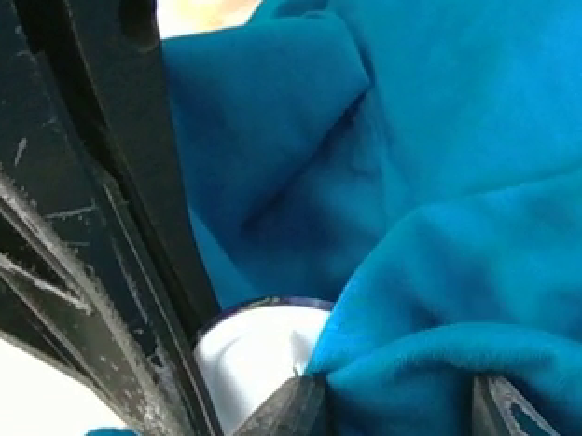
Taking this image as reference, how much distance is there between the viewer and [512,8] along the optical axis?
0.575ft

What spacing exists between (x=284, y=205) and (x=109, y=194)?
0.231ft

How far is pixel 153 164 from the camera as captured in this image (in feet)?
0.471

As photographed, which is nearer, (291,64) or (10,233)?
(10,233)

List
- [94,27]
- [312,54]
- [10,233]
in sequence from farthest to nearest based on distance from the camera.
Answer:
[312,54], [10,233], [94,27]

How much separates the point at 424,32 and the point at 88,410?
0.149 meters

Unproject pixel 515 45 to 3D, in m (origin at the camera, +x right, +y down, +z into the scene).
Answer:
(0.049, -0.037, 0.172)

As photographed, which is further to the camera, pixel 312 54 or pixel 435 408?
pixel 312 54

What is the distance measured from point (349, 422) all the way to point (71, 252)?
0.055m

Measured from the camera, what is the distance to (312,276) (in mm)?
196

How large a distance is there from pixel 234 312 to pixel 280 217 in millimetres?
59

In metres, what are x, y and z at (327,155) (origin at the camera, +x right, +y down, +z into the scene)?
(0.010, -0.015, 0.200)

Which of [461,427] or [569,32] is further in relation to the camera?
[569,32]

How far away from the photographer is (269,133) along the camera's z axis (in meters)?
0.196

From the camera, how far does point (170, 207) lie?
0.146m

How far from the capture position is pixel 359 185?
193 millimetres

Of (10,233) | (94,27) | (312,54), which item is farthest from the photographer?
(312,54)

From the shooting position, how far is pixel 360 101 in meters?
0.195

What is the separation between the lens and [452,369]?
5.33 inches

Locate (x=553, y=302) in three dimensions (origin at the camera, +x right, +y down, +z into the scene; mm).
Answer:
(47, 15, 140)

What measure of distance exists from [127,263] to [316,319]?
0.110ft

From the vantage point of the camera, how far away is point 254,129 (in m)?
0.196
